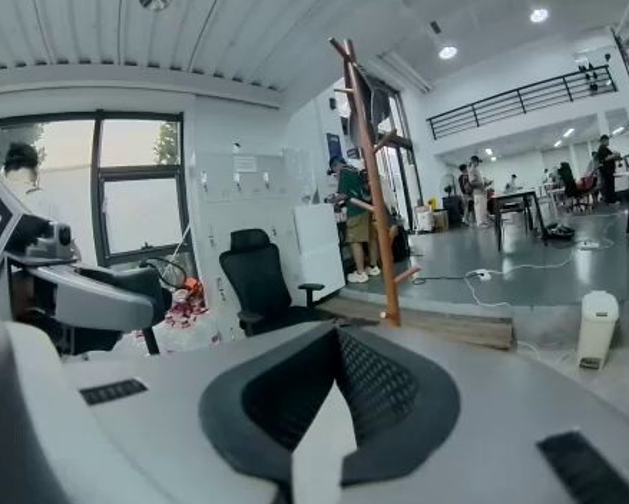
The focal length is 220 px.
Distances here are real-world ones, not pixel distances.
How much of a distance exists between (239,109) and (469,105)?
20.358 feet

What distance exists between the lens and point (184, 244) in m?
2.284

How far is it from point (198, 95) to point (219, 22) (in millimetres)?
980

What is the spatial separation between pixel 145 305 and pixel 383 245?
1.893 ft

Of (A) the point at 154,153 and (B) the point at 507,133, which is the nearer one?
(A) the point at 154,153

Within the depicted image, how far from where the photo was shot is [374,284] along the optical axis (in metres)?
2.496

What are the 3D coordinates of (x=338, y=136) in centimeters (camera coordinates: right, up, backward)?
(38.0, 187.9, -318.0)

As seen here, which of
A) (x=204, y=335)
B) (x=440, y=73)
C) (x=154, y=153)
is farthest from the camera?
(x=440, y=73)

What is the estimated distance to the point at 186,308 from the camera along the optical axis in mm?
2076

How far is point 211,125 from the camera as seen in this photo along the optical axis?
83.63 inches

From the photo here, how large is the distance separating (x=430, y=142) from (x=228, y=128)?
5870 millimetres

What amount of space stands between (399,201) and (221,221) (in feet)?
13.975

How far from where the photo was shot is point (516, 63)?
283.6cm

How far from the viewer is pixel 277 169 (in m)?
2.111

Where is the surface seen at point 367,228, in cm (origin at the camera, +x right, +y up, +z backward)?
(62.4, 27.1, -248.4)

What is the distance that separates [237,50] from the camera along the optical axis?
1.577 metres

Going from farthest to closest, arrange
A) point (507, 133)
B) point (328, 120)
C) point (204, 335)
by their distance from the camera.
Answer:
1. point (507, 133)
2. point (328, 120)
3. point (204, 335)

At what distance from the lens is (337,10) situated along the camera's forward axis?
3.758 feet

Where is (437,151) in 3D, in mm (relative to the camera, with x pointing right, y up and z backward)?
(3805, 3026, -5519)

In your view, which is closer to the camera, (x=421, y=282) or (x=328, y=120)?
(x=421, y=282)

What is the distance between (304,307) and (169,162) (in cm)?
216.6

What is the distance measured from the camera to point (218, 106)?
2132 millimetres
